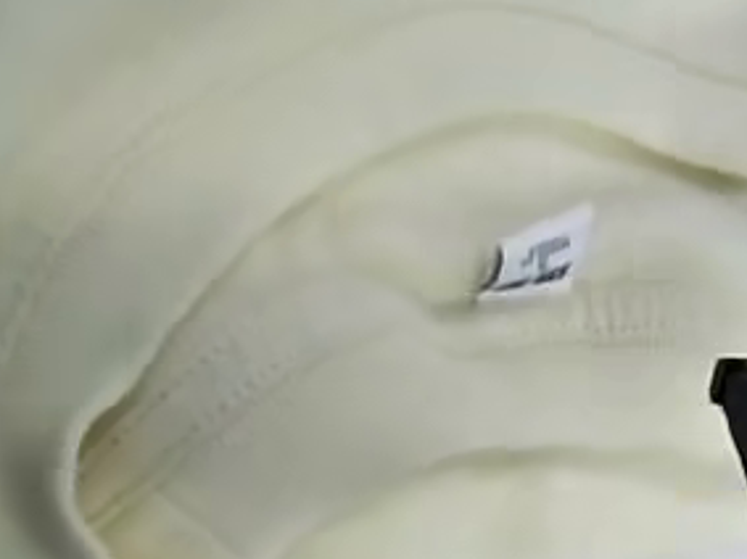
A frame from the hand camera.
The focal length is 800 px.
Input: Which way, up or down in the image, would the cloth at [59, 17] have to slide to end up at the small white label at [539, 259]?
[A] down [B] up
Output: A
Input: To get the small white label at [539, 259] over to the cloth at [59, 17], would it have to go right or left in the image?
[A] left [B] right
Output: A
